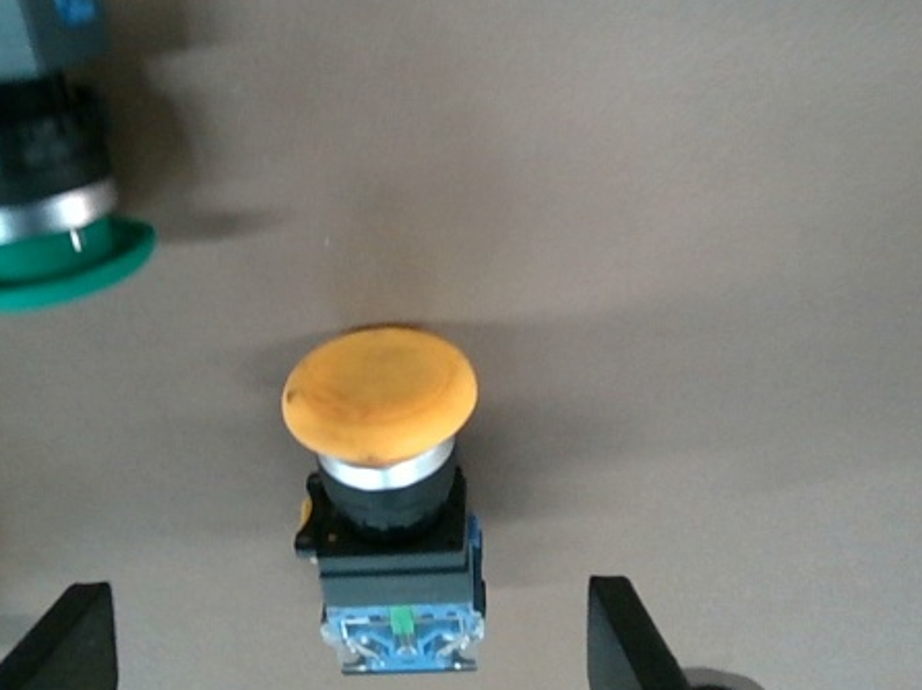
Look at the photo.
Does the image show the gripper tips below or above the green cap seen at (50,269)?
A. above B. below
B
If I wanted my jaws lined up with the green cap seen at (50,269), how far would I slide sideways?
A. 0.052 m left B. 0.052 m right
A
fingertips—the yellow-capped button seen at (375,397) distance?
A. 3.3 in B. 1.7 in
B
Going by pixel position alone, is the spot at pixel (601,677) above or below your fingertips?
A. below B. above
A
